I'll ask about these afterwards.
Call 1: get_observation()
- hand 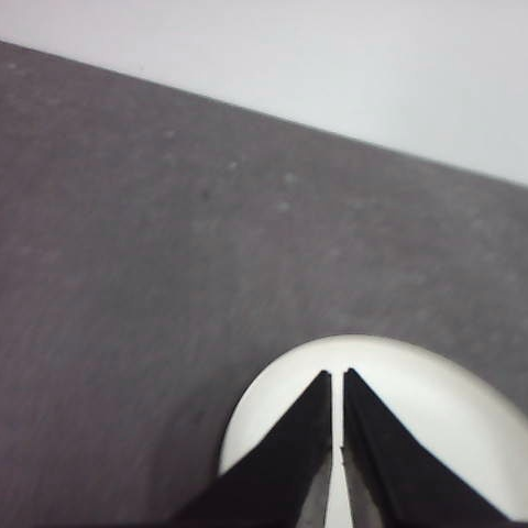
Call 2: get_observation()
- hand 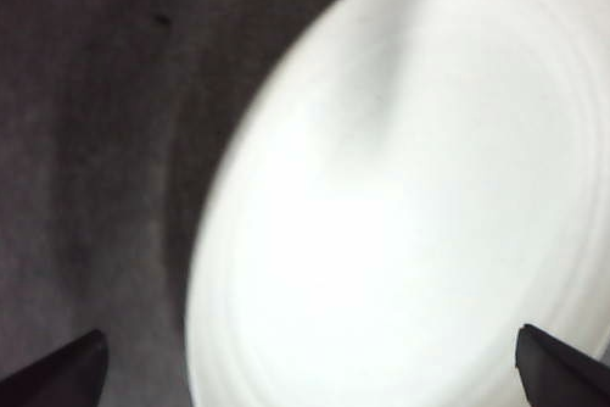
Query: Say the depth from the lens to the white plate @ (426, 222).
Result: It's roughly 20.0 centimetres from the lens.
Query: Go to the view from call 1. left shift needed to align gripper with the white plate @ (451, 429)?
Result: No.
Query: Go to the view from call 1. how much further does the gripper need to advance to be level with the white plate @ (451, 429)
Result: Something like 15.5 centimetres.
